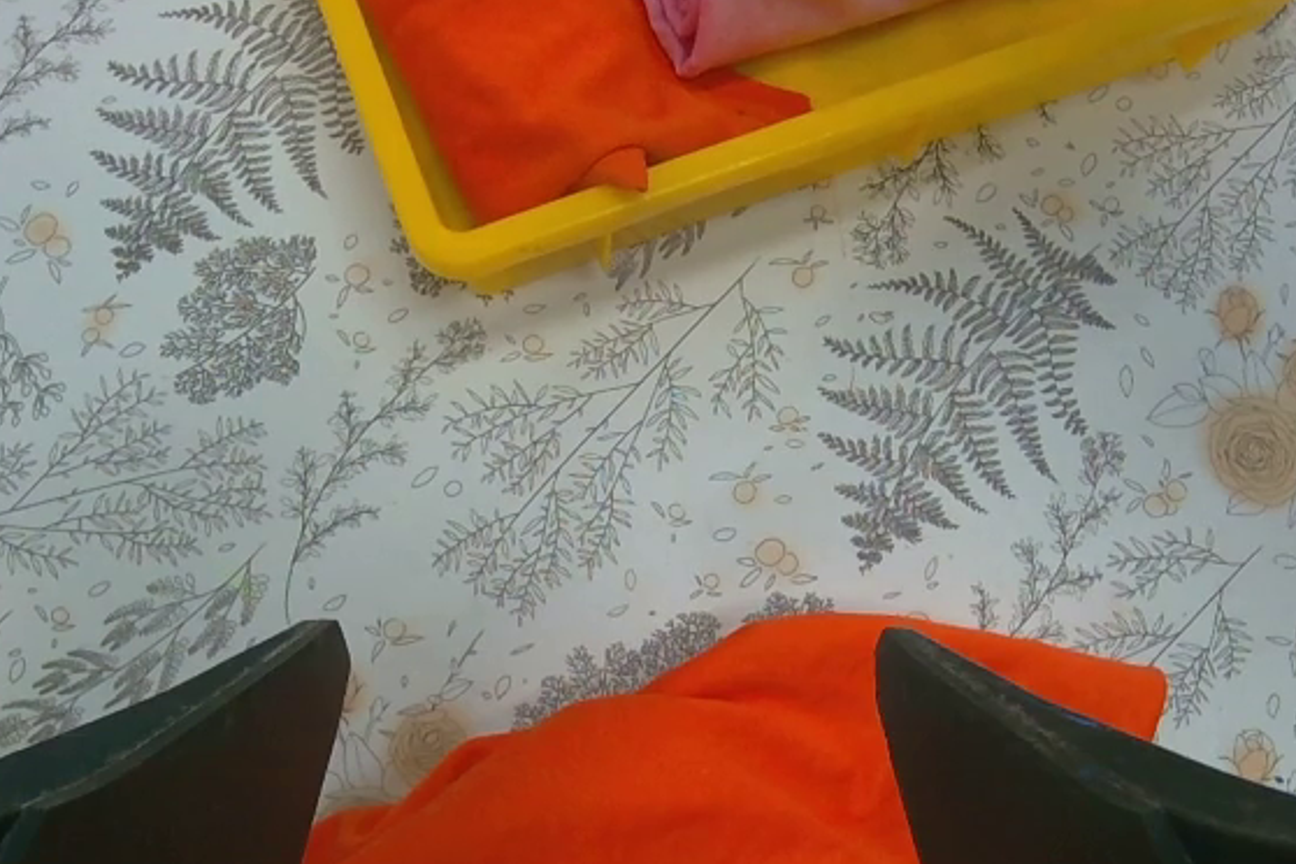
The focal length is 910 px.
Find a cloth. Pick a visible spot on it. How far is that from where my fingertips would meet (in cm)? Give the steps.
Where the fingertips would meet: at (607, 645), depth ≈ 14.9 cm
Cloth: at (549, 96), depth ≈ 28.7 cm
Ahead = object depth - fingertip depth = 28.7 - 14.9 = 13.8 cm
Right of the fingertips ≈ -2.0 cm
Down from the fingertips ≈ -15.7 cm
Straight-line distance = √(ahead² + right² + down²) = √(13.8² + (-2.0)² + (-15.7)²) = 21.0 cm
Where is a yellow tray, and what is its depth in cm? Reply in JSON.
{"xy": [916, 80], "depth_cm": 29.7}
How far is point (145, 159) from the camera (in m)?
0.349
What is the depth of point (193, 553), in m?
0.329
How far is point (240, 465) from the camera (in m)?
0.334
